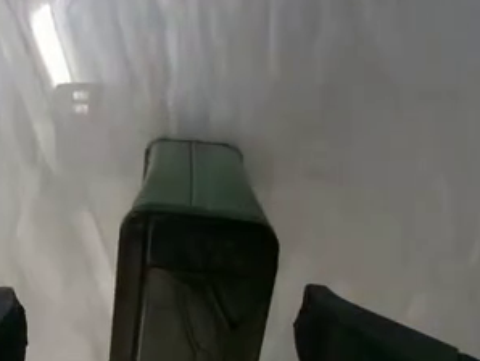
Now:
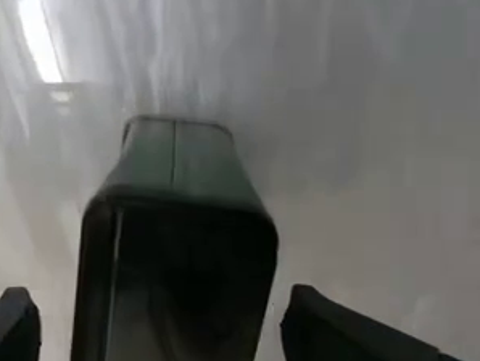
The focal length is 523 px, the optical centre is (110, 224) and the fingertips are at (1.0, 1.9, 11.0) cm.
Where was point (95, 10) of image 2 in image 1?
[107, 25]
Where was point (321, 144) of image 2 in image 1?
[322, 154]
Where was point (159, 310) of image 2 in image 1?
[183, 304]
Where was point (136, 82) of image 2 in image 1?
[151, 101]
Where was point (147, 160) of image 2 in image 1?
[169, 180]
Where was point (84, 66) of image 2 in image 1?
[99, 81]
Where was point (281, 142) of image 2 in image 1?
[285, 150]
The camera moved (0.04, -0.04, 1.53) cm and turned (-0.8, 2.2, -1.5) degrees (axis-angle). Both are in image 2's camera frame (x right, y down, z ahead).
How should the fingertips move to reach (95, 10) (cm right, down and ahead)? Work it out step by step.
Same point in image 1: (107, 25)
Lens distortion: small
With the camera's turn undone = (107, 25) rotated by (0.8, -2.2, 1.5) degrees = (92, 16)
Shift in y = 16 − 10 = 6 px, too small to triangulate
Depth by eye ≈ 14.7 cm
Right of the camera = (x − centre x) × depth / focal length = (95 − 110) × 14.7 / 523 = -0.4 cm
Down from the camera = (y − centre y) × depth / focal length = (10 − 224) × 14.7 / 523 = -6.0 cm
Offset = (right, down, depth) − fingertips = (-0.4, -6.0, 14.7) − (1.0, 1.9, 11.0) = (-1.4, -7.9, 3.7) cm
Between the fingers? no
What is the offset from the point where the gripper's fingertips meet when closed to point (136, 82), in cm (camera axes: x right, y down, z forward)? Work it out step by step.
Same point in image 1: (151, 101)
Lens distortion: small
With the camera's turn undone = (151, 101) rotated by (0.8, -2.2, 1.5) degrees = (134, 94)
Shift in y = 94 − 82 = 12 px
Pixels from centre = 94 − 224 = -130 px
Depth = (focal length × move down − pixels from centre × move ahead) / shift = (523 × (-0.04) − (-130) × 1.53) / 12 = (-20.92 − (-198.9)) / 12 = 177.98 / 12 = 14.8 cm
Right of the camera = (x − centre x) × depth / focal length = (136 − 110) × 14.8 / 523 = 0.7 cm
Down from the camera = (y − centre y) × depth / focal length = (82 − 224) × 14.8 / 523 = -4.0 cm
Offset = (right, down, depth) − fingertips = (0.7, -4.0, 14.8) − (1.0, 1.9, 11.0) = (-0.3, -5.9, 3.8) cm
Between the fingers? no
